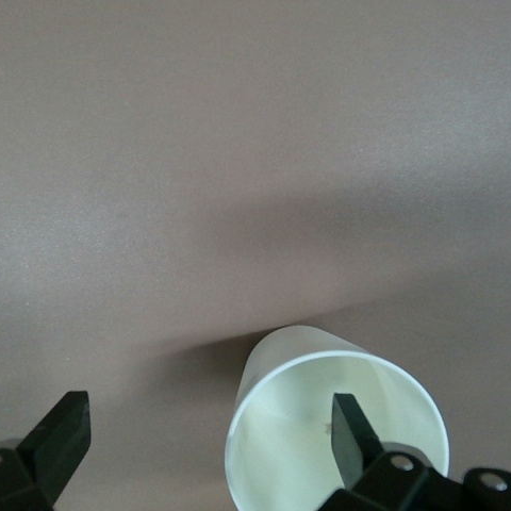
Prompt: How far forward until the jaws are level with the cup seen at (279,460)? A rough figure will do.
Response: Roughly 3 centimetres ahead of the tips.

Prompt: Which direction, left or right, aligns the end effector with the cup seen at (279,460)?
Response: Hmm, right.

